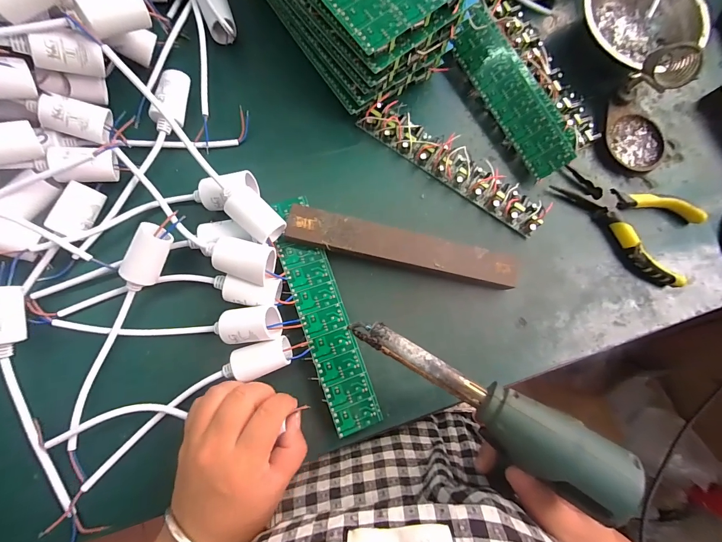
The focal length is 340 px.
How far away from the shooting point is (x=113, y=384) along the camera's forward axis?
0.284m

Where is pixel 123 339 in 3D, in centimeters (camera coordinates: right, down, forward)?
(-19.9, 5.8, 28.4)

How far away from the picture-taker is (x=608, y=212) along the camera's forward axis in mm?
331

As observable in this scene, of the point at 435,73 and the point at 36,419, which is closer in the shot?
the point at 36,419

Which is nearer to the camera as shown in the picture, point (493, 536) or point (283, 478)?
point (493, 536)

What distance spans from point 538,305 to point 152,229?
0.343 meters

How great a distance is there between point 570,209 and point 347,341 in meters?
0.257

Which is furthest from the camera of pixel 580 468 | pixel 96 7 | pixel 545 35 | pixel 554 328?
pixel 545 35

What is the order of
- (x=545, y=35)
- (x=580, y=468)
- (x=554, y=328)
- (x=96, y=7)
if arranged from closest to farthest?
(x=580, y=468) < (x=96, y=7) < (x=554, y=328) < (x=545, y=35)

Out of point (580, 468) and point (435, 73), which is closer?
point (580, 468)

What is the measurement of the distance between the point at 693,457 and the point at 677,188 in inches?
26.75

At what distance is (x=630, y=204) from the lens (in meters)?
0.331

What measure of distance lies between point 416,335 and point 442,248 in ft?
0.279

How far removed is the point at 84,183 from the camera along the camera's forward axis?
0.926 ft

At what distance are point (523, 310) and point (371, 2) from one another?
288 millimetres

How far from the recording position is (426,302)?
32.3 centimetres

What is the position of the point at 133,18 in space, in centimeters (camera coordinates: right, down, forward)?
(-17.4, -19.3, 25.8)

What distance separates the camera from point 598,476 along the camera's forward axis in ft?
0.593

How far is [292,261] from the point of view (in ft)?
0.956

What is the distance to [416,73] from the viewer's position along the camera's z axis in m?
0.323

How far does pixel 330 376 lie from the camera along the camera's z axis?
0.911ft

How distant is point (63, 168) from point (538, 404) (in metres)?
0.385

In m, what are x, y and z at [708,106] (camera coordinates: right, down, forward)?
(0.367, -0.174, 0.358)
